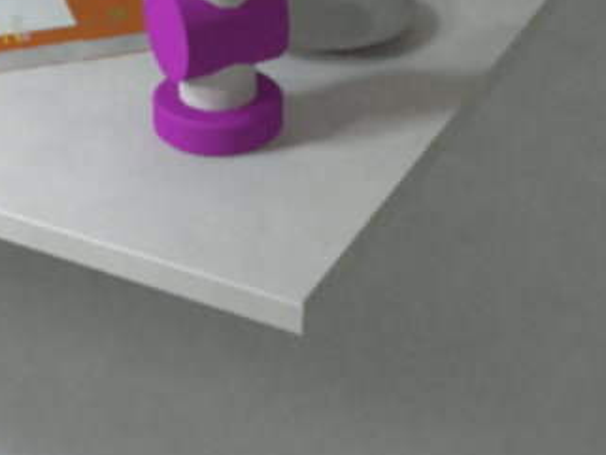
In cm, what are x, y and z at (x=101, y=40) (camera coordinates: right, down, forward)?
(-20.1, -18.6, 137.9)

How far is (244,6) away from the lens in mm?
1184

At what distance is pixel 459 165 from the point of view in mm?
2817

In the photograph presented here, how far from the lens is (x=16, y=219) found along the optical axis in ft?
3.785

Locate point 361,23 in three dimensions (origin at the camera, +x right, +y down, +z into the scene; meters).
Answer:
(0.061, -0.212, 1.450)

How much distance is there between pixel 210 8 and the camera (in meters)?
1.171

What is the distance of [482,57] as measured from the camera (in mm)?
1399

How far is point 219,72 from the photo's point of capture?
3.971ft

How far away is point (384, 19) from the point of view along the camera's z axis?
1449 millimetres

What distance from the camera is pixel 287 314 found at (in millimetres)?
1070

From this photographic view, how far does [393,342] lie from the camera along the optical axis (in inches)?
92.48
